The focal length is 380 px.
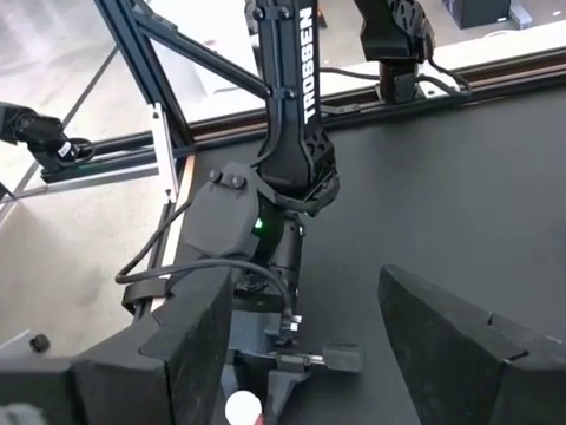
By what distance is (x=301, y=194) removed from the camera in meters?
0.349

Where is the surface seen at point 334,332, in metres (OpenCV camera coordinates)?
(0.051, 0.121, 0.384)

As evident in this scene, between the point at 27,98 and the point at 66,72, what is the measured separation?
1.312 feet

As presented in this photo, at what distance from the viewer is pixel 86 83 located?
299.9 cm

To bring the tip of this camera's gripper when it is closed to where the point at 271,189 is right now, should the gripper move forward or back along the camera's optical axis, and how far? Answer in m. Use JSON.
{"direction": "forward", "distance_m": 0.220}

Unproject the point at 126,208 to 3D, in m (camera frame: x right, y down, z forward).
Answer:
(-0.797, -0.021, 1.905)

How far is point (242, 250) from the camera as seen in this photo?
0.285 m

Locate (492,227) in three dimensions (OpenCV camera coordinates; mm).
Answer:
(231, 16, 428)

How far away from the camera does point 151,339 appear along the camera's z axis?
6.2cm

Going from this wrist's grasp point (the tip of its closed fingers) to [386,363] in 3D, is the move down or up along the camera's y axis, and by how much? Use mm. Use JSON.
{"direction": "down", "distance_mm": 120}

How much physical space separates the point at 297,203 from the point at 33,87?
12.093ft

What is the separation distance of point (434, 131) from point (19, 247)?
206.3cm

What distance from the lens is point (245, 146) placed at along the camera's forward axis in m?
0.620

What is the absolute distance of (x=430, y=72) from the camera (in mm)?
599

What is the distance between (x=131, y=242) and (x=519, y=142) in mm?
1601

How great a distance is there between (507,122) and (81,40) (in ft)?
13.708

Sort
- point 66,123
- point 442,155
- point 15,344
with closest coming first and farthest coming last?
point 442,155
point 15,344
point 66,123

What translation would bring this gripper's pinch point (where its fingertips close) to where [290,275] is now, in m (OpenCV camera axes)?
(0.000, 0.038, 0.239)

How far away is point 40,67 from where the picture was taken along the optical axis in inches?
134.58

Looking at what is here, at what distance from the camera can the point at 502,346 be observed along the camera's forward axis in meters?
0.062

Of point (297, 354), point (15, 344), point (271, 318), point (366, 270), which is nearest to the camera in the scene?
point (271, 318)

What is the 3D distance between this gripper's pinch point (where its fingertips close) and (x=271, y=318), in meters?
0.181

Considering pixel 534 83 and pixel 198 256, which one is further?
pixel 534 83

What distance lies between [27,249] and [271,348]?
77.48 inches

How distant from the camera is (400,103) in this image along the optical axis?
58.6cm

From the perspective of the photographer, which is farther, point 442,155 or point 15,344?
point 15,344
